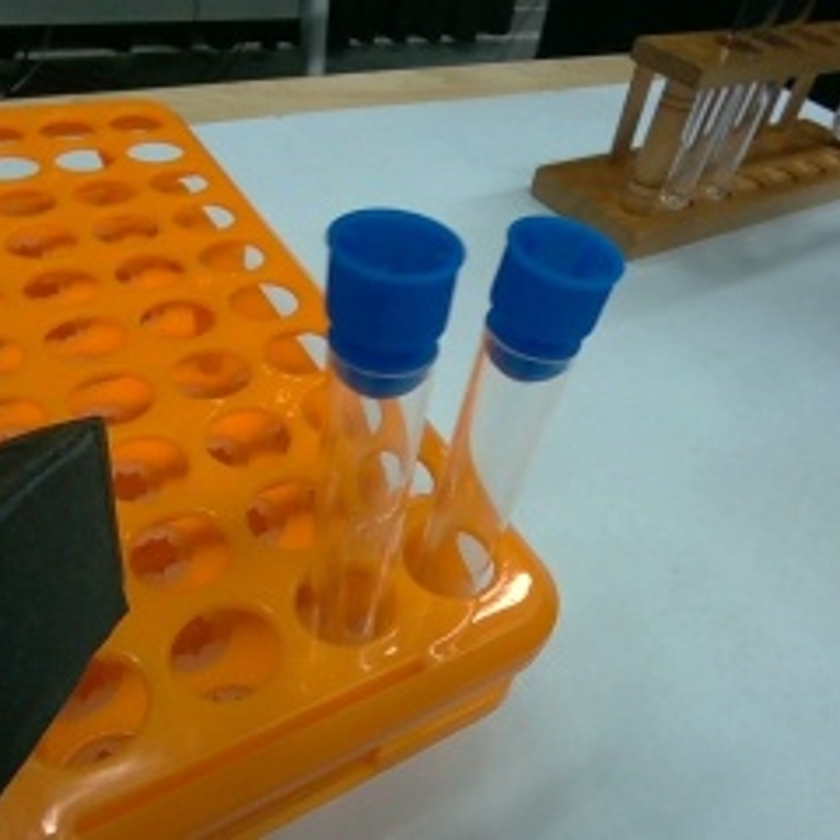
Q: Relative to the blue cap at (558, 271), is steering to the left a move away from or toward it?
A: away from
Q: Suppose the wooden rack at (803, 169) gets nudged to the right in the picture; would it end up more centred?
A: no
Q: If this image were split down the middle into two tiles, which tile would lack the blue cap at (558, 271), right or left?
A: left
